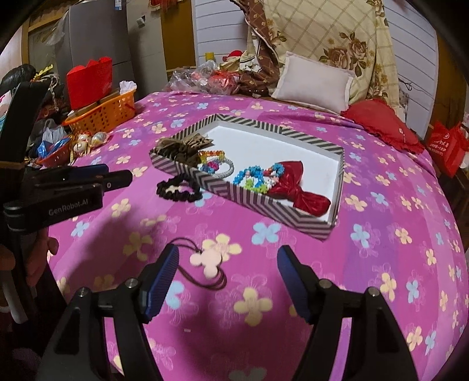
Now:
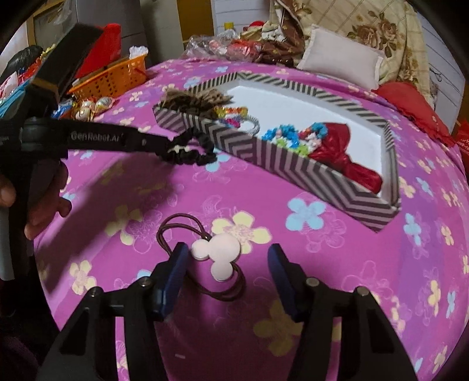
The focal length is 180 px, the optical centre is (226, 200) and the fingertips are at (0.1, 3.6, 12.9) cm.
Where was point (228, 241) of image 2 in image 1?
[213, 253]
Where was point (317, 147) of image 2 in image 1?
[276, 184]
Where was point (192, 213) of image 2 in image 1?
[188, 236]
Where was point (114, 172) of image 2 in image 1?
[122, 206]
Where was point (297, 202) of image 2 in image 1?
[259, 225]
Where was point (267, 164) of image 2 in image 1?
[238, 200]
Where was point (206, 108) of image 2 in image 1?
[192, 153]
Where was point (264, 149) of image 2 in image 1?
[235, 190]
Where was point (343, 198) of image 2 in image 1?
[292, 220]
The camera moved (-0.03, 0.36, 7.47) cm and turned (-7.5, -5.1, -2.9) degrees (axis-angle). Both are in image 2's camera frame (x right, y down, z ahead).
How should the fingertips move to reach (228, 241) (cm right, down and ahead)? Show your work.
Match in image 1: (213, 253)
Lens distortion: too large to triangulate
Depth by eye ≈ 12.8 cm
Right of the camera = (x − centre x) × depth / focal length = (228 − 226) × 12.8 / 180 = 0.1 cm
Down from the camera = (y − centre y) × depth / focal length = (241 − 200) × 12.8 / 180 = 2.9 cm
From the fingertips = (right, down, depth) − fingertips = (0.1, 2.9, 12.8) − (0.1, 3.6, 12.9) = (0.0, -0.7, -0.1) cm
Between the fingers? yes
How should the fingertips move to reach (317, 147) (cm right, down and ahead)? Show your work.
Match in image 1: (276, 184)
Lens distortion: too large to triangulate
Depth by eye ≈ 16.4 cm
Right of the camera ≈ 9.6 cm
Down from the camera ≈ -5.5 cm
From the fingertips = (right, down, depth) − fingertips = (9.6, -5.5, 16.4) − (0.1, 3.6, 12.9) = (9.5, -9.1, 3.5) cm
Between the fingers? no
